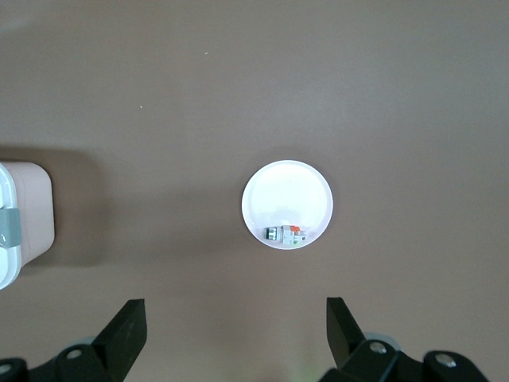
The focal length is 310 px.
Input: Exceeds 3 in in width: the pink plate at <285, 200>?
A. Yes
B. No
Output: A
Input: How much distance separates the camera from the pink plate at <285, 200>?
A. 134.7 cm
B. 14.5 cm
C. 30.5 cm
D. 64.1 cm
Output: D
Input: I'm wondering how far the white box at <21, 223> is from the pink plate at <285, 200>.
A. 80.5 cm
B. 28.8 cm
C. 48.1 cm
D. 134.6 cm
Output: C
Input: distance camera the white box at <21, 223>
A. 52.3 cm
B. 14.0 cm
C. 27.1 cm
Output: A
